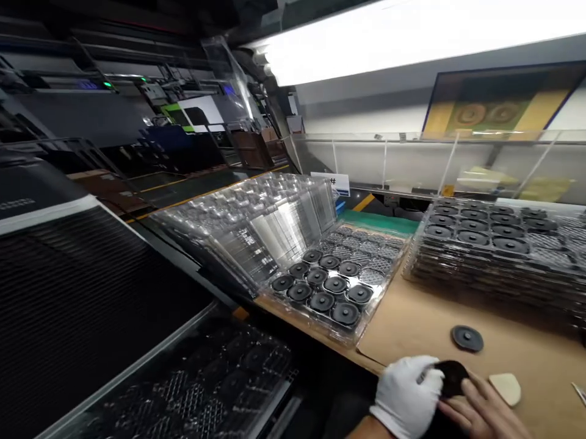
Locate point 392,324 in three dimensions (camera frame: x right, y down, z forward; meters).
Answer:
(0.241, 0.341, 0.436)

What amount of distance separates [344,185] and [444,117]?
0.475m

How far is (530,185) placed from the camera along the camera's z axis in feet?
1.443

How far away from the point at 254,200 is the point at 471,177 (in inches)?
28.13

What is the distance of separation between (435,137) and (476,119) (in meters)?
0.114

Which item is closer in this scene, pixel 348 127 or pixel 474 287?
pixel 474 287

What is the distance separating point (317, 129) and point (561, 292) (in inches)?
38.85

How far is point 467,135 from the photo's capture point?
0.471 meters

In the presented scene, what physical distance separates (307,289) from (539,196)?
0.797m

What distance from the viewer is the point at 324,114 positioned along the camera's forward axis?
0.801 m

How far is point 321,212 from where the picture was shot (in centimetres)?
72.8

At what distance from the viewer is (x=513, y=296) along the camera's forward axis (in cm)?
36.5

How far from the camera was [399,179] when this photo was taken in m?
0.709

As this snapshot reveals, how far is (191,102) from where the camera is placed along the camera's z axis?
6447mm

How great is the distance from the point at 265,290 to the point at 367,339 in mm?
319

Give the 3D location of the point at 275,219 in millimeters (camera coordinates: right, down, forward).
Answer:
(-44, -2, 575)

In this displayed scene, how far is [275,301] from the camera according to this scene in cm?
58.1

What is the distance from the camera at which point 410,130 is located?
569 millimetres

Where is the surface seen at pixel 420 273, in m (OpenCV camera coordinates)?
(0.380, 0.218, 0.520)
